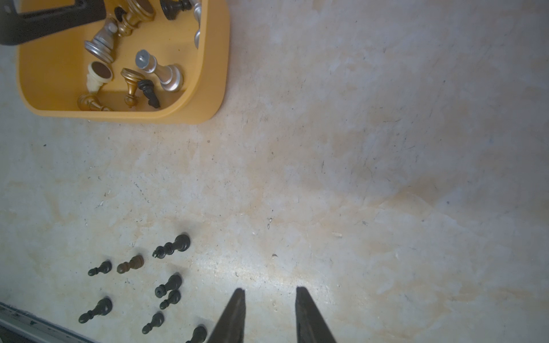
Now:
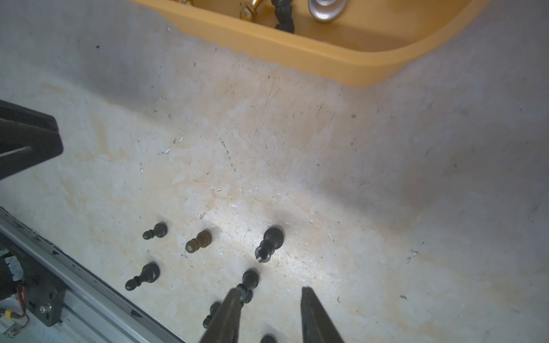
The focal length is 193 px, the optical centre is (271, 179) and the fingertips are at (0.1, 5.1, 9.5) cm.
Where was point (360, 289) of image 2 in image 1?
[247, 260]
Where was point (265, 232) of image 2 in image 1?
[175, 239]
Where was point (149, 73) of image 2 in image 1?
[81, 152]
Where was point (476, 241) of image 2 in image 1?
[301, 198]
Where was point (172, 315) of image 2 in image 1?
[127, 339]
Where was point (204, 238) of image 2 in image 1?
[136, 261]
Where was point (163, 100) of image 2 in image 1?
[93, 168]
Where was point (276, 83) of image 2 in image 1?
[159, 135]
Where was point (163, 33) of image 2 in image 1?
[86, 124]
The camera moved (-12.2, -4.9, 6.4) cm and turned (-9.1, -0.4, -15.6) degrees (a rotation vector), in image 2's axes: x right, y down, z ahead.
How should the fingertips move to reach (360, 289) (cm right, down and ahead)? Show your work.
Match in image 1: (247, 260)
Lens distortion: small
Without the rotation = (247, 260) rotated by (9.1, 0.4, 15.6) degrees = (234, 218)
Parallax in x = 234 - 360 = -126 px
Pixels from centre = 234 - 271 = -37 px
Depth = (focal length * move right - pixels from centre * move ahead) / parallax = (193 * (-12.2) - (-37) * 6.4) / (-126) = (-2354.6 - (-236.8)) / (-126) = -2117.8 / (-126) = 16.8 cm
Right of the camera ≈ 7.8 cm
Down from the camera ≈ 9.0 cm
Offset = (right, down, depth) - fingertips = (7.8, 9.0, 16.8) - (0.1, 5.1, 9.5) = (7.7, 3.9, 7.3) cm
If I closed now, would that point be between the fingertips? no
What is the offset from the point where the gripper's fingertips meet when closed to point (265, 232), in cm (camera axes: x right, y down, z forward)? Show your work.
Match in image 1: (175, 239)
Lens distortion: small
Without the rotation = (175, 239) rotated by (9.1, 0.4, 15.6) degrees = (171, 180)
Parallax in x = 171 - 265 = -94 px
Pixels from centre = 171 - 271 = -100 px
Depth = (focal length * move right - pixels from centre * move ahead) / parallax = (193 * (-12.2) - (-100) * 6.4) / (-94) = (-2354.6 - (-640)) / (-94) = -1714.6 / (-94) = 18.2 cm
Right of the camera ≈ -0.5 cm
Down from the camera ≈ 4.7 cm
Offset = (right, down, depth) - fingertips = (-0.5, 4.7, 18.2) - (0.1, 5.1, 9.5) = (-0.6, -0.4, 8.7) cm
If I closed now, would that point be between the fingertips? no
